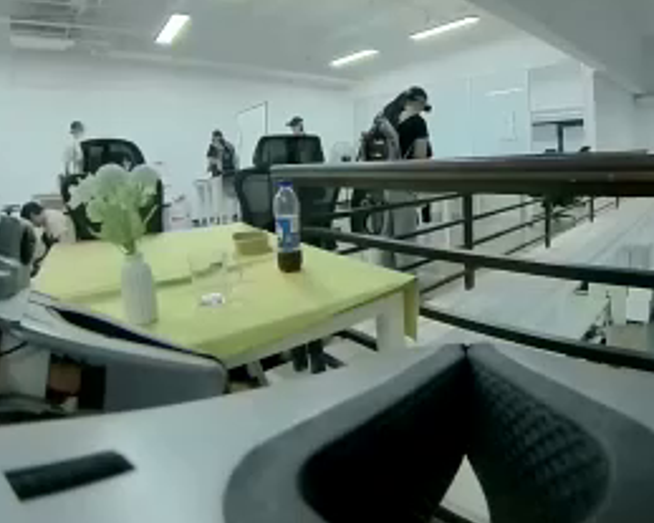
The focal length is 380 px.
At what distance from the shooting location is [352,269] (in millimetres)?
1031

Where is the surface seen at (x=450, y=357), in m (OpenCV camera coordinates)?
(0.032, 0.027, 0.102)

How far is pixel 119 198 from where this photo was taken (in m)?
0.767

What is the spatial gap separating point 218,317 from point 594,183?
767 mm

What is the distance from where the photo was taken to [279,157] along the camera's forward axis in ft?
5.898

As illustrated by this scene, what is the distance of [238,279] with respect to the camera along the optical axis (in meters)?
1.019

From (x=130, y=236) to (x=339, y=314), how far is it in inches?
17.23

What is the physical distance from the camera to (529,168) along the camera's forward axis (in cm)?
68.6

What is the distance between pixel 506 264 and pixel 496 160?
24.3cm

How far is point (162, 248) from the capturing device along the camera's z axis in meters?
1.424

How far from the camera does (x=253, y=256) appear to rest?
1.228 meters

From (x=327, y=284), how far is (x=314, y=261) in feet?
0.675

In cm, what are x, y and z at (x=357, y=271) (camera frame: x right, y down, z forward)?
(7.5, 2.7, 100.0)

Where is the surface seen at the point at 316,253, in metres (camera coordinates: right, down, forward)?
(-0.031, -0.022, 1.206)

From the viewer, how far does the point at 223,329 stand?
73.3cm

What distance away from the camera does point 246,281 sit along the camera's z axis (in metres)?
0.988
